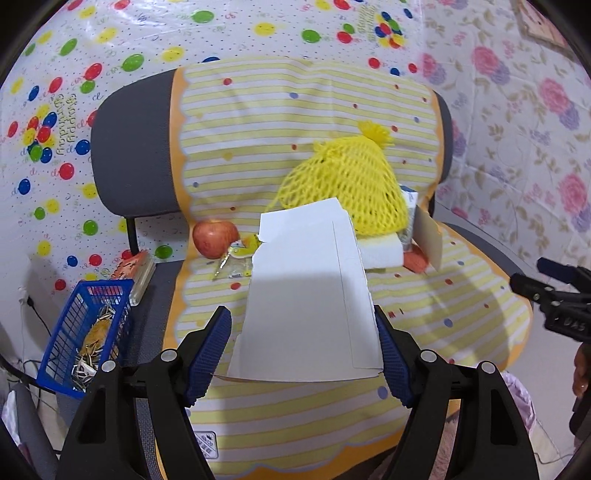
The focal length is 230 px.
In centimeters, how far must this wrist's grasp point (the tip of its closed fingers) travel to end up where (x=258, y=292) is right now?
2.6

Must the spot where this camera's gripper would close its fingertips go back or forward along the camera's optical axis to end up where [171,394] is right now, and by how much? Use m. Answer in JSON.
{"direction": "back", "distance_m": 0.080}

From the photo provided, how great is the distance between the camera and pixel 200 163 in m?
0.330

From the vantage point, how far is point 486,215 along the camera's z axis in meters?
0.541

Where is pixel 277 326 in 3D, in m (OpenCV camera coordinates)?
(-0.010, 0.039, 0.113)

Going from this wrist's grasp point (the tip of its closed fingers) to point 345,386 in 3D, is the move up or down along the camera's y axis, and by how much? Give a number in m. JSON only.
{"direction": "down", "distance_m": 0.094}

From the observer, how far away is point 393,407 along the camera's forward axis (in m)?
0.170

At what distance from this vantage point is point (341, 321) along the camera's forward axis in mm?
104

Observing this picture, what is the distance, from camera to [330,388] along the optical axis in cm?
18.5

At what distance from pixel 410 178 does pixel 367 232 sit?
0.273m

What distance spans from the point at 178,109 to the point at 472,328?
1.825 feet

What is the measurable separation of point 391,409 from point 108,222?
657mm

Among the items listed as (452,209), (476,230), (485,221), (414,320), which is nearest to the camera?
(414,320)

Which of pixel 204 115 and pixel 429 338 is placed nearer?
pixel 429 338

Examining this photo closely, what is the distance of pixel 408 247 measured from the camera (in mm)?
344

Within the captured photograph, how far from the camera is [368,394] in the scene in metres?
0.180

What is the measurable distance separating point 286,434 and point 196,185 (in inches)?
14.53

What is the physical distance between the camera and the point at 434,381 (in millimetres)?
54

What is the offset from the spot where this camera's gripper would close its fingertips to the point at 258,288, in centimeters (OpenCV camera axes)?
(-2.5, -1.1, 1.0)

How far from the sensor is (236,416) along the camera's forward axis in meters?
0.163

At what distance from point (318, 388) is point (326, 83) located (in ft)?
1.502

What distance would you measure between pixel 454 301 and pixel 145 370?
358mm

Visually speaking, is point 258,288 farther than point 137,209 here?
No

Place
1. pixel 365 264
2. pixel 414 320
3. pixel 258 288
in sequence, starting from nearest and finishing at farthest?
pixel 258 288, pixel 414 320, pixel 365 264

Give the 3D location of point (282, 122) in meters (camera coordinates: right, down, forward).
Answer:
(-0.025, -0.211, 0.328)

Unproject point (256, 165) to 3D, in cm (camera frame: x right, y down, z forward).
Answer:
(-6.8, -14.1, 35.0)

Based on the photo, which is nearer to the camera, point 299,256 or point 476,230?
point 299,256
